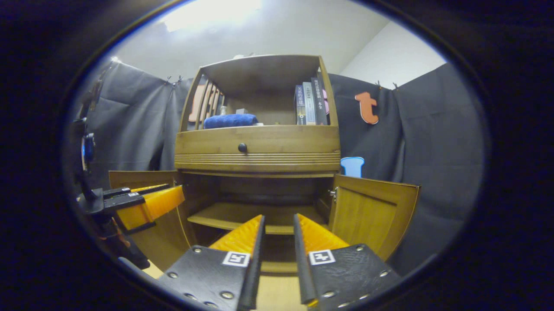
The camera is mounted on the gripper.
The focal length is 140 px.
Input: How far does the point at (297, 159) lie from the point of view of this shot? Measure in inches. Round it.
Output: about 14 inches
Input: How far does the point at (193, 91) lie from the point of view of this shot? Measure in inches. Round it.
Output: about 18 inches
Input: How far does the point at (336, 199) lie from the point of view of this shot? Measure in inches. Round it.
Output: about 14 inches
Input: How far does the point at (214, 164) lie from the point of view of this shot? Measure in inches. Round it.
Output: about 15 inches
Input: How far does the point at (212, 255) lie from the point of view of this shot? Measure in inches. Round it.
Output: about 2 inches
Input: How far does the point at (359, 77) lie from the point of view of this shot? Measure in inches. Round it.
Output: about 66 inches
Input: Depth estimate for the point at (271, 90), please. Measure in inches. Round it.
Output: about 29 inches
